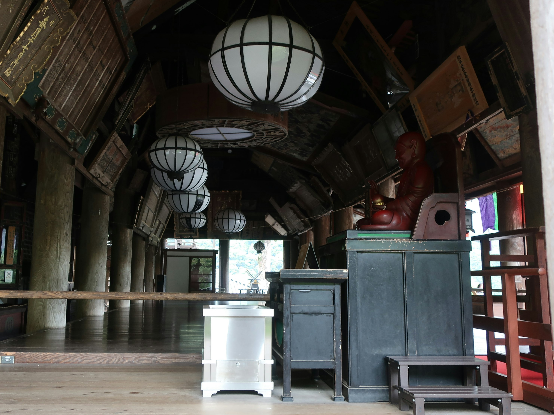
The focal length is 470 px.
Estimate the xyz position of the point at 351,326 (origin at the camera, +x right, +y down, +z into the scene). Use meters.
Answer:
(0.46, 0.73, 2.96)

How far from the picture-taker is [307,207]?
42.5 ft

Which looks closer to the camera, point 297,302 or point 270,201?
point 297,302

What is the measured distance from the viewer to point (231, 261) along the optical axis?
66.6ft

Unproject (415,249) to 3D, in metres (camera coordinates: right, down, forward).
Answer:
(0.87, 0.26, 3.05)

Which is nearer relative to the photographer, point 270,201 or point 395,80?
point 395,80

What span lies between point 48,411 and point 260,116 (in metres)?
4.09

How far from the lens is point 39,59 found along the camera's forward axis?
160 inches

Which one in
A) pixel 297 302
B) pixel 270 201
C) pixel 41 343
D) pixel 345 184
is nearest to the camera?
pixel 297 302

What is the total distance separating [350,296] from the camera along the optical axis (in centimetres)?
298

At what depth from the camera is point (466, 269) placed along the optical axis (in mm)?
3081

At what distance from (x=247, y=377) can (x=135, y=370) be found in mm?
1132

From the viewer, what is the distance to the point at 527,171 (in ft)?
12.1

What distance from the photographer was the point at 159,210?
13.8 m

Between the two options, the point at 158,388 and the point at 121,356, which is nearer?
the point at 158,388

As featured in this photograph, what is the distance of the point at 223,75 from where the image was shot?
378 centimetres

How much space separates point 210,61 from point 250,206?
13015mm

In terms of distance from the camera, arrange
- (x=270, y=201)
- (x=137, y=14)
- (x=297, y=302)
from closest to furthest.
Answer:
(x=297, y=302)
(x=137, y=14)
(x=270, y=201)

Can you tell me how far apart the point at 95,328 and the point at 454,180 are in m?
5.07

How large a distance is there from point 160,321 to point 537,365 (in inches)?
216

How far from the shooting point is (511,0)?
3582 millimetres

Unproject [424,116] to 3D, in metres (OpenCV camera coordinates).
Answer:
(1.59, -1.00, 5.22)

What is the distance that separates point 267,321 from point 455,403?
3.96 feet
